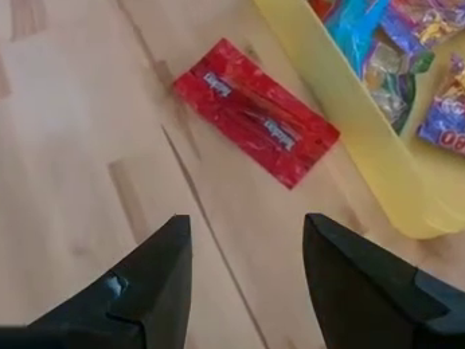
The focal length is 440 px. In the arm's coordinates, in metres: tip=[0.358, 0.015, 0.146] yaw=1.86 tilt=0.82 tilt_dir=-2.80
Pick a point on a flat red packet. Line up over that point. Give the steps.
Flat red packet: pixel (257, 112)
Going straight down, the gripper lands at: (250, 318)
Offset right in the picture ≈ 0.009 m
Offset up in the picture ≈ 0.131 m
Picture right, in the arm's axes = (cos(yaw), sin(yaw)) = (cos(1.86), sin(1.86)) = (-0.285, 0.958)
Picture up, in the arm's axes = (-sin(yaw), cos(yaw)) = (-0.958, -0.285)
Move = offset right × picture right + offset up × picture up = 0.009 × (-0.285, 0.958) + 0.131 × (-0.958, -0.285) = (-0.128, -0.029) m
New position = tip + move = (0.358, 0.015) + (-0.128, -0.029) = (0.230, -0.014) m
Distance to move = √((-0.128)² + (-0.029)²) = 0.131 m
Lined up to begin with (within 0.02 m)? 0.131 ≥ 0.02, so no
